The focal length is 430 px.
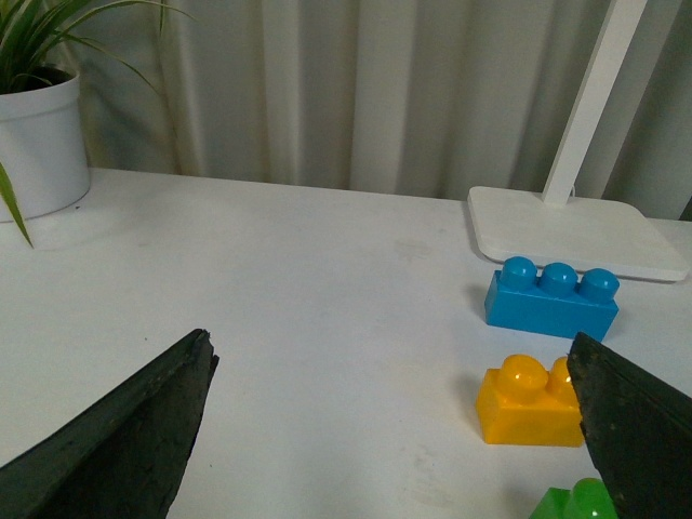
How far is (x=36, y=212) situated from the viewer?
1.641 ft

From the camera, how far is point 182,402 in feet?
0.275

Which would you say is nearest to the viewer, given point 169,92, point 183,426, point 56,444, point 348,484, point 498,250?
point 56,444

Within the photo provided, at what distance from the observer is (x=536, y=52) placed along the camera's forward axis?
538mm

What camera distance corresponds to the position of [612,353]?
0.090 meters

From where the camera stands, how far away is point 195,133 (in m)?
0.636

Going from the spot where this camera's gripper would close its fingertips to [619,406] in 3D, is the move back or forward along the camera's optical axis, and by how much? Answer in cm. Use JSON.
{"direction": "back", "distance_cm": 2.0}

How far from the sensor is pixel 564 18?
0.532 metres

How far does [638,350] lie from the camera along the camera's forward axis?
0.368m

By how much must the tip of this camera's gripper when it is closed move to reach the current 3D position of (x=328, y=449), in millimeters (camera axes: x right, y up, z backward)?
(-22, -100, -175)

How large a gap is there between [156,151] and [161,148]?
11 mm

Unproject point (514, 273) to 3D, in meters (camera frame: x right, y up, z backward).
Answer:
(0.142, -0.006, -0.363)

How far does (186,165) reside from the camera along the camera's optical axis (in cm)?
68.4

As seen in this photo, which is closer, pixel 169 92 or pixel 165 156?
pixel 169 92

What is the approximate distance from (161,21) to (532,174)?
0.566m

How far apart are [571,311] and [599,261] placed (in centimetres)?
13.7

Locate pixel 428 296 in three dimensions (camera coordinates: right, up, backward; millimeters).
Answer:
(81, -30, -421)

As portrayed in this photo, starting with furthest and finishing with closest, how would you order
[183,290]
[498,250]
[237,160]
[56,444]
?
[237,160], [498,250], [183,290], [56,444]

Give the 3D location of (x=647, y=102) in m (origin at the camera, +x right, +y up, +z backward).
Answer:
(0.414, 0.225, -0.587)

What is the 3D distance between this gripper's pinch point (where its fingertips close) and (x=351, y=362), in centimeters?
24.8

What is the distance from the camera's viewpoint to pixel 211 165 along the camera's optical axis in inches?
26.47

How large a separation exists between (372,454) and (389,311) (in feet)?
0.487

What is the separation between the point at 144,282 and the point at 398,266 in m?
0.257

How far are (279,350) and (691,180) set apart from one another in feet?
1.988

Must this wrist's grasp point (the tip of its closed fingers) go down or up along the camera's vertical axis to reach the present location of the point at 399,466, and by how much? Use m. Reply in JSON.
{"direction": "down", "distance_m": 0.107}

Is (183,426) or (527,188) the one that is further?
(527,188)

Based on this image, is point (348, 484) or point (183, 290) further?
point (183, 290)
